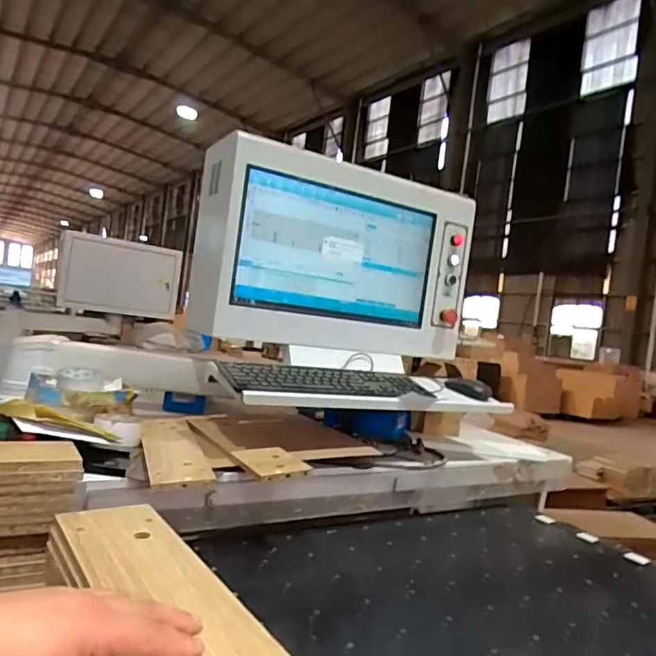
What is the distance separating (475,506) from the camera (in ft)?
4.012

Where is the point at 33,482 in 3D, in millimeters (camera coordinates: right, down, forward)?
(-332, 175, 616)

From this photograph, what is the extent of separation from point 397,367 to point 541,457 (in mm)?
383

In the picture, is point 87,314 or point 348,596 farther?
point 87,314

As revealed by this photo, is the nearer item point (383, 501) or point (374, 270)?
point (383, 501)

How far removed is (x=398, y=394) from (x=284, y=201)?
432mm

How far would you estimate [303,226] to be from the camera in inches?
41.74

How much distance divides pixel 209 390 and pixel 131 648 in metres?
0.894

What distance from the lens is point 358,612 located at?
28.12 inches

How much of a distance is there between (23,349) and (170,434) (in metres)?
0.458

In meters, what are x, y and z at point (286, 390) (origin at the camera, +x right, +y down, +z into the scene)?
(-0.072, 0.107, 0.940)

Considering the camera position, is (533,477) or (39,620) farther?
(533,477)

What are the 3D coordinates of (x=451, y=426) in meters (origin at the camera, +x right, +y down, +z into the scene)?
(0.307, 0.245, 1.352)

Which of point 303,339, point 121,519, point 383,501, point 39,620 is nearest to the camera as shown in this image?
point 39,620

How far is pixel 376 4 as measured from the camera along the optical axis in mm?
353

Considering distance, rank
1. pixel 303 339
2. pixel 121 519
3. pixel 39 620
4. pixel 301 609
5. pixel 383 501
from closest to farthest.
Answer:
pixel 39 620 < pixel 121 519 < pixel 301 609 < pixel 383 501 < pixel 303 339

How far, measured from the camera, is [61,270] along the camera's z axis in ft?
8.800

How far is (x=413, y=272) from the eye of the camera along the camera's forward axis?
1228 mm

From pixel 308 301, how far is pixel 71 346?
53.9 centimetres

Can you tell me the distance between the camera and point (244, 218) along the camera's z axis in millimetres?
1027

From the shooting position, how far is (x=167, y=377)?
118.9 centimetres

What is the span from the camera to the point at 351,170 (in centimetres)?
122.1

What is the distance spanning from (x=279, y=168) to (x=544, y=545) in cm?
88.9
